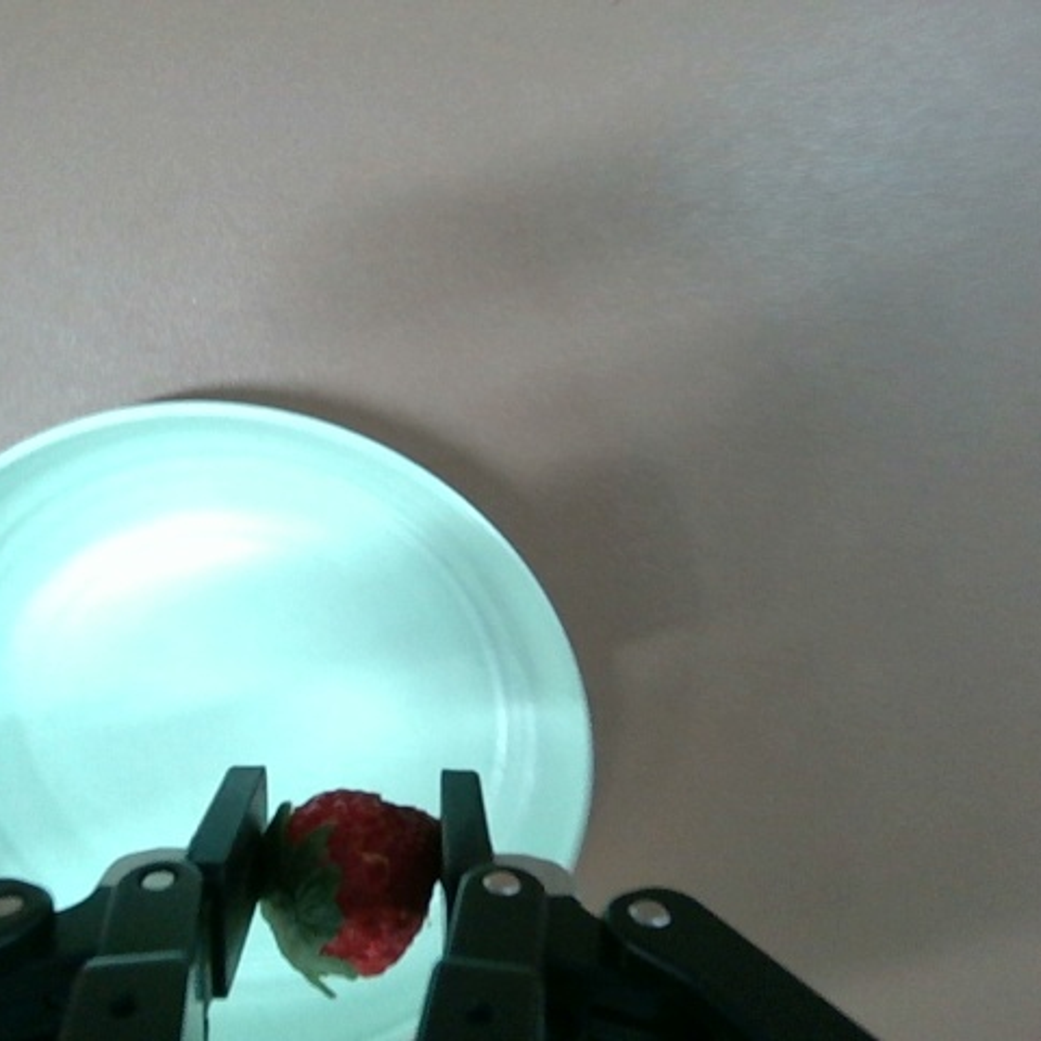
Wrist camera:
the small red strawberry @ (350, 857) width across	0.028 meters
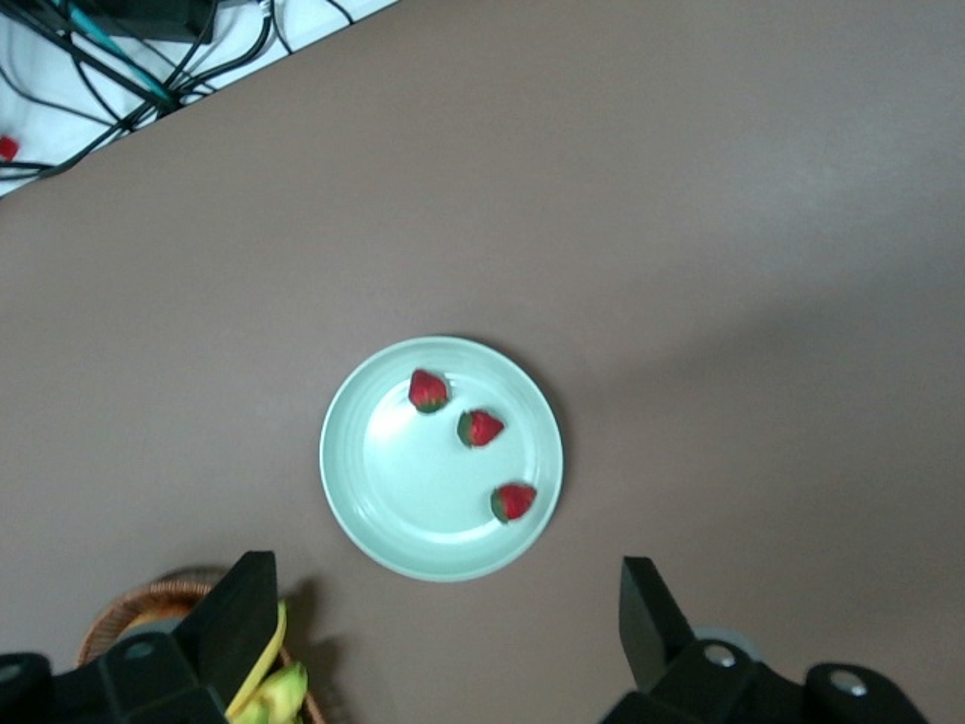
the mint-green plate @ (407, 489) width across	0.200 meters
